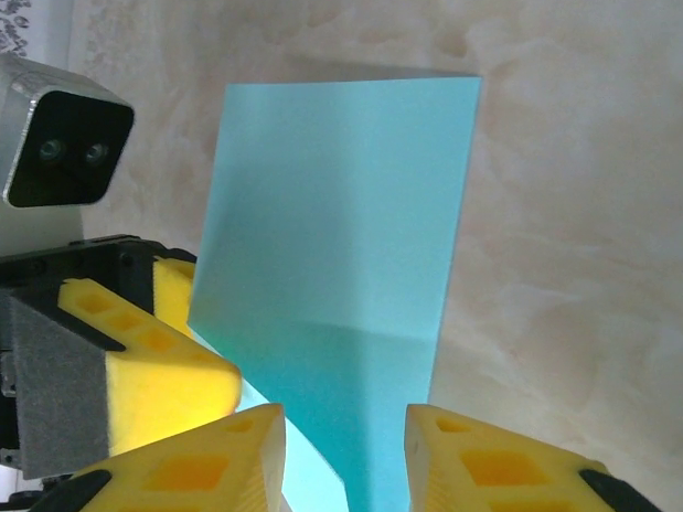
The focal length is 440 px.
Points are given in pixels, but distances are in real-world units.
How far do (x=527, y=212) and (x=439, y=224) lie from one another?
28 millimetres

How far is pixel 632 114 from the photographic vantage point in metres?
0.102

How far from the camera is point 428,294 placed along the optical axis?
0.140 meters

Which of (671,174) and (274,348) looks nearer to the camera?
(671,174)

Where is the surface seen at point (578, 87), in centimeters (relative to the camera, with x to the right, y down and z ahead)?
(6.1, -4.3, 11.1)

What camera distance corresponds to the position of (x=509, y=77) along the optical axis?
12.4cm

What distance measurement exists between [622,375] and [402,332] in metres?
0.065

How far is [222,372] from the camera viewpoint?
0.134 metres

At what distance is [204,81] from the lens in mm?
262

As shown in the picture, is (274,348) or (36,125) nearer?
(36,125)

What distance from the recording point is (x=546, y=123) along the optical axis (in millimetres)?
116

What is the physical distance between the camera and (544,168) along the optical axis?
11.6 centimetres

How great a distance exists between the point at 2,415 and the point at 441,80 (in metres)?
0.180

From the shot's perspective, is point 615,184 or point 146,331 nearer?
point 615,184

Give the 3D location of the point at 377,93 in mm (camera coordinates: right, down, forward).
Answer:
(13, -60, 160)

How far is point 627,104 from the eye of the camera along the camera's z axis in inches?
4.04

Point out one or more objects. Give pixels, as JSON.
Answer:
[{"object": "paper", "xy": [343, 213]}]
